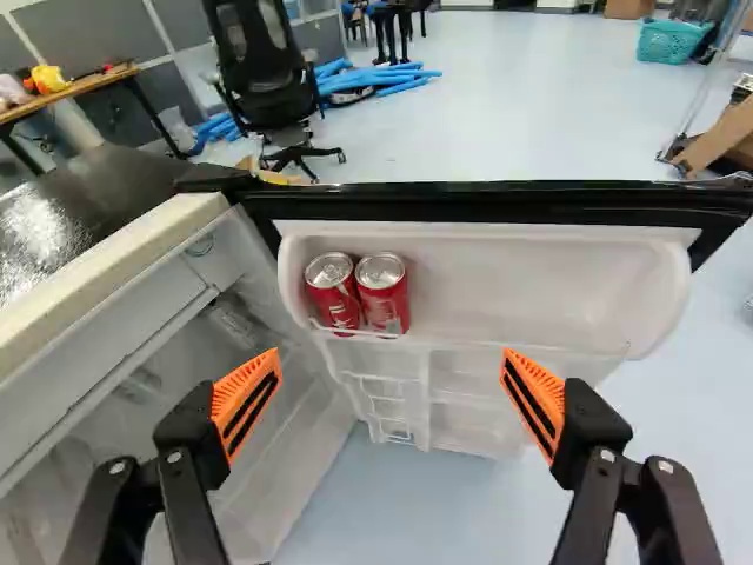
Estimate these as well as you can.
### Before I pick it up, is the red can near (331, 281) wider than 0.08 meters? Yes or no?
No.

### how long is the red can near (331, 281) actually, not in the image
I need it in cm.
About 8.8 centimeters.

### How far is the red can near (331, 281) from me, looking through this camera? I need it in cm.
About 29.9 centimeters.

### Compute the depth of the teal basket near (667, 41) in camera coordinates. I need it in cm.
About 244.2 centimeters.

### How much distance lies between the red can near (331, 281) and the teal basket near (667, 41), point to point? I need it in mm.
About 4113 millimeters.

